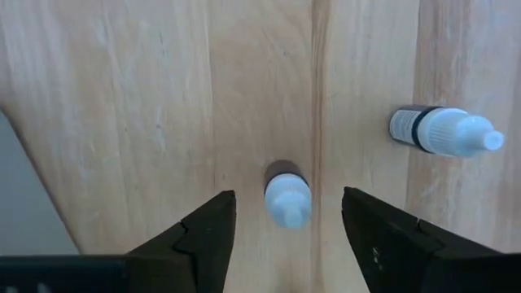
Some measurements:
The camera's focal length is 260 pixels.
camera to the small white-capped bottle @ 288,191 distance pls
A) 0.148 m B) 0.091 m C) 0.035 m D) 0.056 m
B
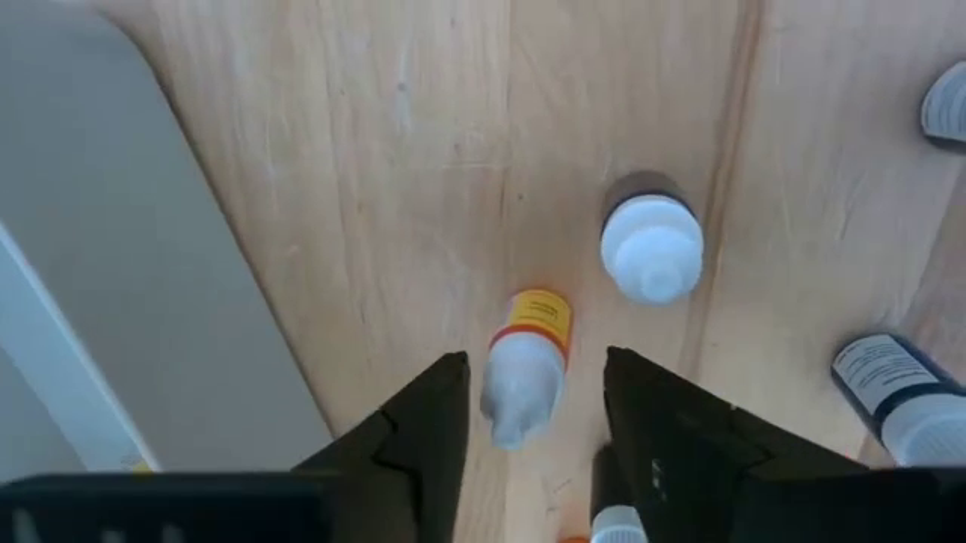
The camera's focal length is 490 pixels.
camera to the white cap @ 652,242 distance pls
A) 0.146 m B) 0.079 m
B
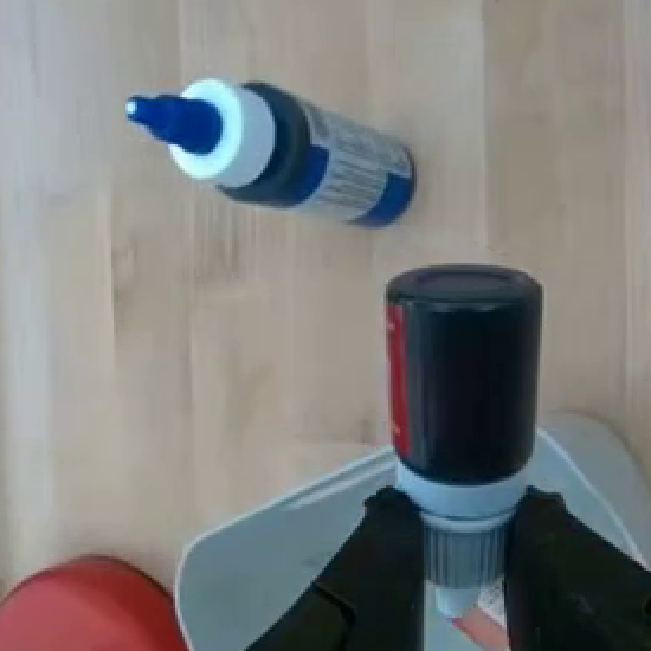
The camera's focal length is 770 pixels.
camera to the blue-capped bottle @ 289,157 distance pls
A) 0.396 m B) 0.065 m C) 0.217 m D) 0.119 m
C
